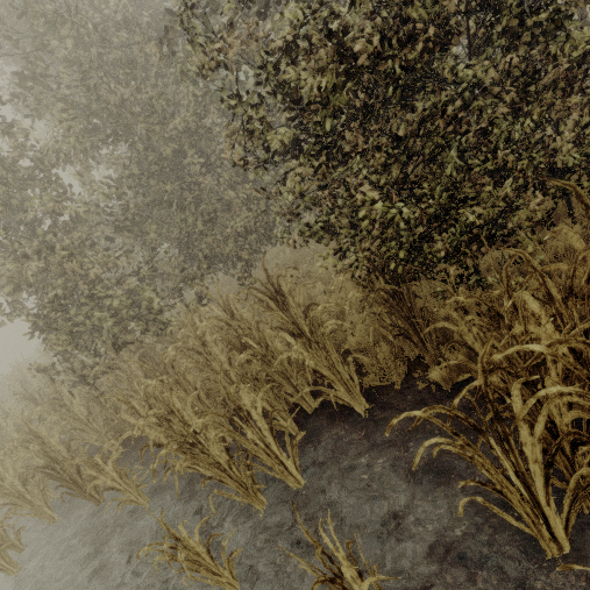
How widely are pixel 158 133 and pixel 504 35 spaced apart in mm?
6130

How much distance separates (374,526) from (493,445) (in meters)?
1.97

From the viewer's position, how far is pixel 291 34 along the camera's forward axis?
3007 mm

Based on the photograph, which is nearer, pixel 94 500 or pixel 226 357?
pixel 226 357

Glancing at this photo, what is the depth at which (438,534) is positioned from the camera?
113 inches

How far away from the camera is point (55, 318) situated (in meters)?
6.74

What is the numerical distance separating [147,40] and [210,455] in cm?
702

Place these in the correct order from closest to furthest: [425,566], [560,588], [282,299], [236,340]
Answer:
[560,588] < [425,566] < [282,299] < [236,340]

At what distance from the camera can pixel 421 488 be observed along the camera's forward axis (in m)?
3.27

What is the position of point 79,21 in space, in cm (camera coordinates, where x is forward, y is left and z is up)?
(713, 399, 505)

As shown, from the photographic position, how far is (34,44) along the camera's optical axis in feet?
22.1

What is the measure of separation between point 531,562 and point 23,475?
7789mm

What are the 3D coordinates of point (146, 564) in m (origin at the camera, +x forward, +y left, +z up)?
(4.44, 1.84, -3.33)

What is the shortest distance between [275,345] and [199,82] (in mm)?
7440

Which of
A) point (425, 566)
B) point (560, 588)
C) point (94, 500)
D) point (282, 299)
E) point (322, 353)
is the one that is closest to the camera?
point (560, 588)

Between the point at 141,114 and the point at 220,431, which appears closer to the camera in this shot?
the point at 220,431

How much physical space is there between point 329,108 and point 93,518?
274 inches

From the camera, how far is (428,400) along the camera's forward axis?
4021mm

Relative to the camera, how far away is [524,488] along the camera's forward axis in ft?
6.91

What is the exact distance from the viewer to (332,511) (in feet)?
11.8

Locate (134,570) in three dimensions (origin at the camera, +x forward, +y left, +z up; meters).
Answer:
(4.47, 1.99, -3.43)

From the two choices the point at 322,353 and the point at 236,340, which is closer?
the point at 322,353

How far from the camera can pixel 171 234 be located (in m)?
8.75
